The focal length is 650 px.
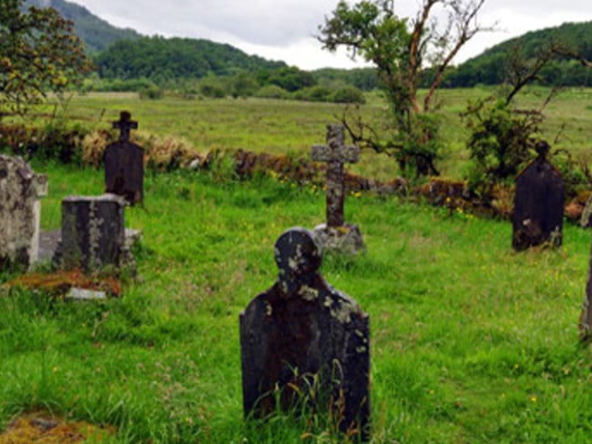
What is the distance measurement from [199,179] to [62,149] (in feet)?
13.0

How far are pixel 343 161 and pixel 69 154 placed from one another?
8.68 metres

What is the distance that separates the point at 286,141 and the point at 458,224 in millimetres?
15917

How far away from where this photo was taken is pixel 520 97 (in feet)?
160

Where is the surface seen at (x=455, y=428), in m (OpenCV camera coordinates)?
(1.19, 1.54, 4.83)

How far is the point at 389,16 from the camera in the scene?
17587 mm

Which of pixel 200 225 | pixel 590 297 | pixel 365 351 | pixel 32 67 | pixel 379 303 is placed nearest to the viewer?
pixel 365 351

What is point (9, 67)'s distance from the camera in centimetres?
1750

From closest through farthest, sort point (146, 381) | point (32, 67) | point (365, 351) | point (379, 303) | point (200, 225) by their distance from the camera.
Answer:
point (365, 351)
point (146, 381)
point (379, 303)
point (200, 225)
point (32, 67)

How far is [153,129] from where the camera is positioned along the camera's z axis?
32.1 metres

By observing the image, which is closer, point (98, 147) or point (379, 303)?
point (379, 303)

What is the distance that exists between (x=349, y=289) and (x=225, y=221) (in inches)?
165

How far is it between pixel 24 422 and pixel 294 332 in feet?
6.12

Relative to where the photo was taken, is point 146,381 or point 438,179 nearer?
point 146,381

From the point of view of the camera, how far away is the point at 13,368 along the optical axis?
208 inches

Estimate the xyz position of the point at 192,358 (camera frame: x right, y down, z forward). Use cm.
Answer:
(-93, 124, 595)

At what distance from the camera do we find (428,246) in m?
10.5

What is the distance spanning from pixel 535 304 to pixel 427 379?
8.81 ft

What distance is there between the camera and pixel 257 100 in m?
70.1

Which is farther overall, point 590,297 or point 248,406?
point 590,297

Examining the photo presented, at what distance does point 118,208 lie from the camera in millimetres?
8149

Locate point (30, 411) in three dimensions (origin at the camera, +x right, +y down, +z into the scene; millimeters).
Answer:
(-1830, 1307, 4592)

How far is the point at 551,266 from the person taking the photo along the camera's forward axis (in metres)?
9.40
